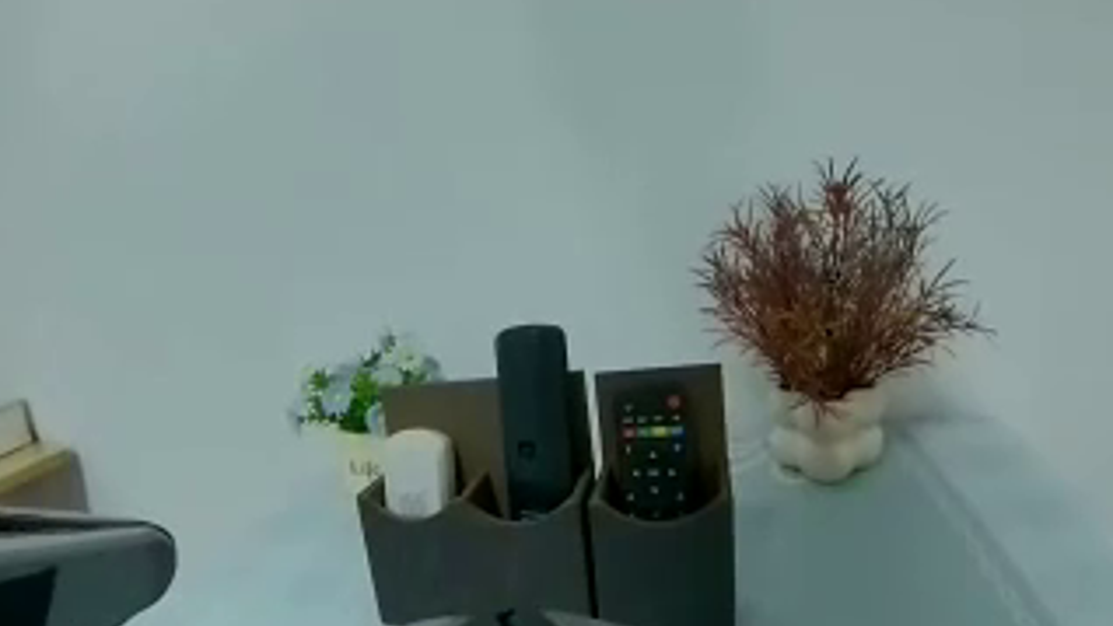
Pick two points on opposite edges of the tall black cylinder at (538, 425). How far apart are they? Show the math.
True size ≈ 11.9 cm
Endpoints: (530, 325), (545, 513)
Size in pixels = sqrt((545 - 530)^2 + (513 - 325)^2) = 189 px
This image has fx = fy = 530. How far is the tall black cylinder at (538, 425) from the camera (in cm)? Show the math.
Distance = focal length * true size / size in pixels = 530 * 11.9 / 189 = 33.4 cm
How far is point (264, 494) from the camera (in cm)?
84.2
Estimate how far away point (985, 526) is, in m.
0.313
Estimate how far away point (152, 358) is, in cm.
87.6
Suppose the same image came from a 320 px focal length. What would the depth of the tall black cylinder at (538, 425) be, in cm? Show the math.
Distance = focal length * true size / size in pixels = 320 * 11.9 / 189 = 20.1 cm
